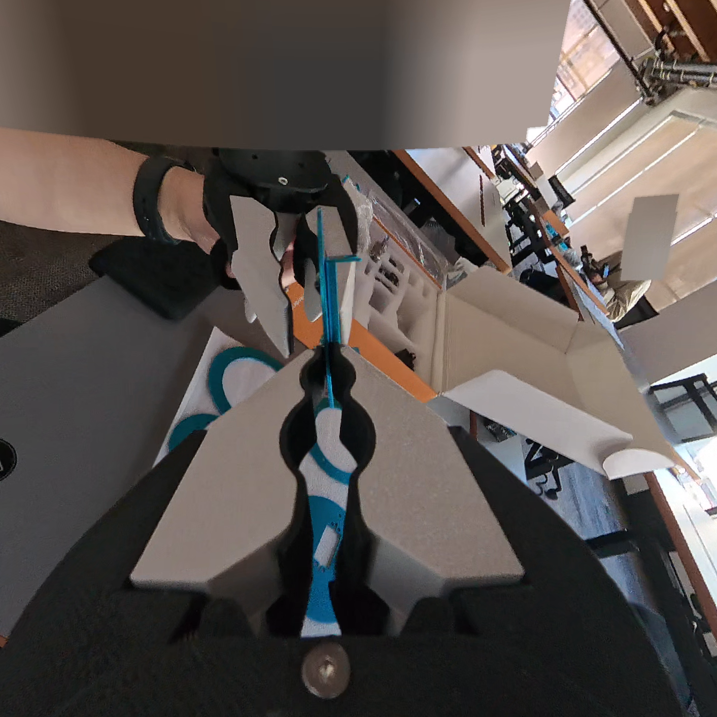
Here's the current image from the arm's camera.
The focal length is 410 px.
Question: Which of the grey table at [58, 425] or the bracket at [328, 288] is the shorter distance from the camera?
Answer: bracket

Question: Which of the spot at pixel [398, 200] or the white foam mat at [239, 380] is the shorter distance from the camera?
Answer: white foam mat at [239, 380]

Question: Which of the open cardboard box at [506, 346] or the spot at pixel [251, 177] is the shorter distance from the camera?
Answer: spot at pixel [251, 177]

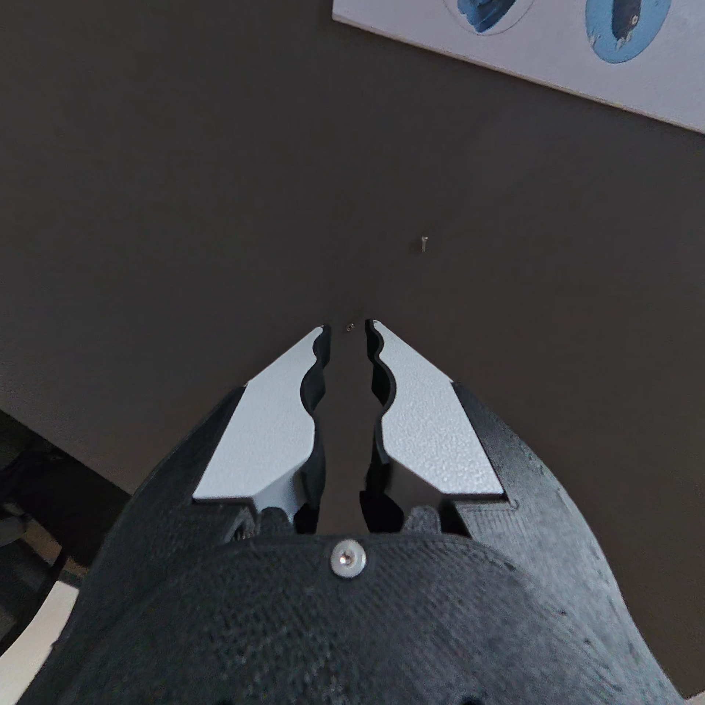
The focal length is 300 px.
Question: Which of the spot at pixel [491, 324] or the spot at pixel [452, 128] is the shorter distance from the camera?
Answer: spot at pixel [452, 128]

Question: Which of the spot at pixel [244, 256] or the tiny screw at [349, 326] is the shorter distance from the camera?
Answer: spot at pixel [244, 256]

Question: Which of the spot at pixel [186, 497] or the spot at pixel [678, 598] is the shorter distance from the camera?
Answer: spot at pixel [186, 497]

